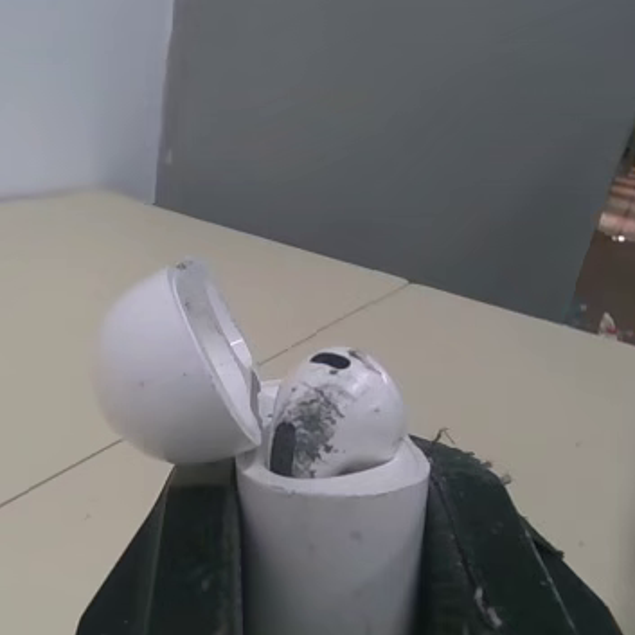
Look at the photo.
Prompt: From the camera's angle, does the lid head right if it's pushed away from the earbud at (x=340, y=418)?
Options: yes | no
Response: no

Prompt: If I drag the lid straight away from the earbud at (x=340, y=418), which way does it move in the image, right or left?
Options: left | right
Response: left

